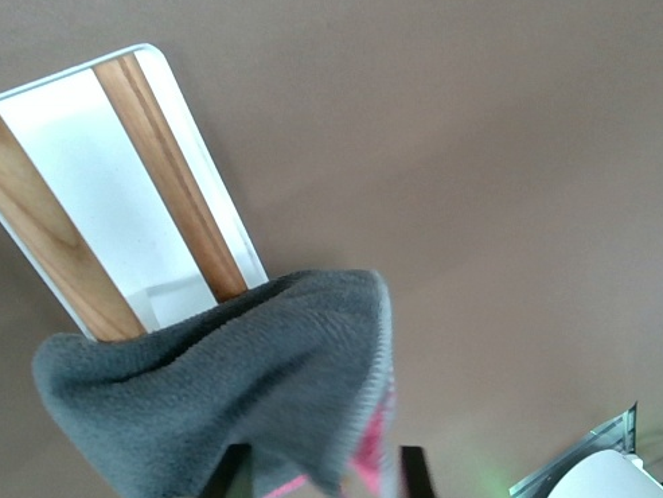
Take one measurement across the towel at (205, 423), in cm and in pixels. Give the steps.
Actual size ≈ 10.8 cm
Endpoints: (61, 427), (390, 418)
Size in the image = √((390 − 61)² + (427 − 418)²) = 329 px
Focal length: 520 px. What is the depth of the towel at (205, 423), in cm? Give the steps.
Depth = focal length × actual size / size in the image = 520 × 10.8 / 329 = 17.1 cm
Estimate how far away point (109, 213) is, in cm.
26.9
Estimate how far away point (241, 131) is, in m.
0.289
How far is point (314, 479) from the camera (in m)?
0.164
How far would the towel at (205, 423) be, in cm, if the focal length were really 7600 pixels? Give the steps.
Depth = focal length × actual size / size in the image = 7600 × 10.8 / 329 = 249.5 cm
